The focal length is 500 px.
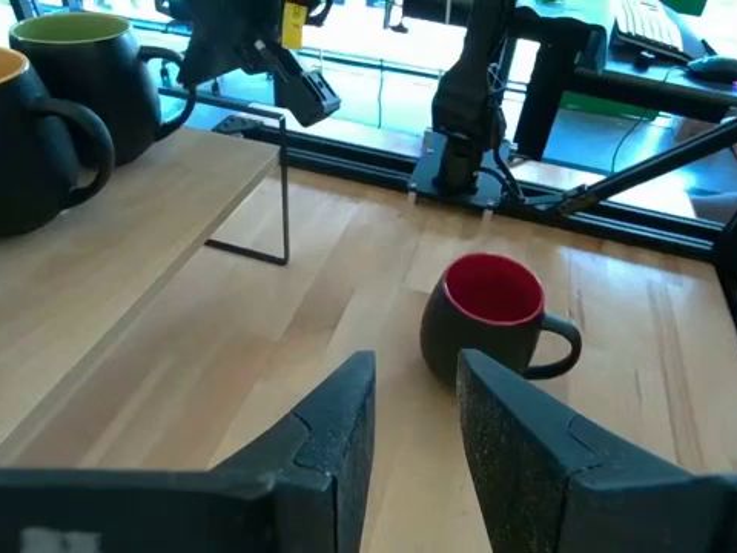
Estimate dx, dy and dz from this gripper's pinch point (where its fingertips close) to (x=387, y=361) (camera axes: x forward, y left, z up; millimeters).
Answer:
(379, -9, -64)

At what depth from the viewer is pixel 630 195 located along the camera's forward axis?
2.444 feet

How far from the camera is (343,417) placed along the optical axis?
0.072 metres

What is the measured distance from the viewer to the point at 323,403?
7.7 centimetres

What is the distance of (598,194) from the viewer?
640 mm

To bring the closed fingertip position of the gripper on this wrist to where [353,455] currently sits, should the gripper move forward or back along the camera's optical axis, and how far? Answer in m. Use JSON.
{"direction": "back", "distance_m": 0.042}

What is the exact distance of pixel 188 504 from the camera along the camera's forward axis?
35 mm

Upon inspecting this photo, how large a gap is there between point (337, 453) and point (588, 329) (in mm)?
542

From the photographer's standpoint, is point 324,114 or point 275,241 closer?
point 324,114

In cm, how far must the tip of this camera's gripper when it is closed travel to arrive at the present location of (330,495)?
5.8

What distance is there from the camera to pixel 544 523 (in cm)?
6.4

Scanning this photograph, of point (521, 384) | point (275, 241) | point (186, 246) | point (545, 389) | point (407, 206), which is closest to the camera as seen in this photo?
point (521, 384)

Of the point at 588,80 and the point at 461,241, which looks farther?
the point at 588,80

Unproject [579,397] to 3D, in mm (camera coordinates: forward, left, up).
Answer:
(474, -203, -116)

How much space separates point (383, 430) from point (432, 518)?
83 millimetres

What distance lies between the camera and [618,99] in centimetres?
101.8

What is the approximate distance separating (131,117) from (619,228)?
0.596 metres

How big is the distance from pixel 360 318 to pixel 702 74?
3.049ft

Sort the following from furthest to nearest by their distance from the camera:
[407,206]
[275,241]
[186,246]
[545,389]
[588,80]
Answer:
[588,80] > [407,206] > [275,241] > [545,389] > [186,246]

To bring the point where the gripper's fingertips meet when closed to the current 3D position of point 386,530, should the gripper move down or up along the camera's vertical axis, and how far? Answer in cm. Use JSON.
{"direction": "down", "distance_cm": 17.0}

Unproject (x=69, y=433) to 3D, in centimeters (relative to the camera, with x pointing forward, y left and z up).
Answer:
(40.6, 24.7, -13.0)

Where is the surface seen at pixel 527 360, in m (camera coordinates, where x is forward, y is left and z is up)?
(0.427, -0.137, -0.072)

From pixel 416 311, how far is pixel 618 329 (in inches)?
8.83

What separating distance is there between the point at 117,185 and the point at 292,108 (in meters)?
0.169

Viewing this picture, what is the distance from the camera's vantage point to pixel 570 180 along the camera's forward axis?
762 millimetres

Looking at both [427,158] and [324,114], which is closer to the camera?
[324,114]

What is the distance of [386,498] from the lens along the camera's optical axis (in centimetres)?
38.6
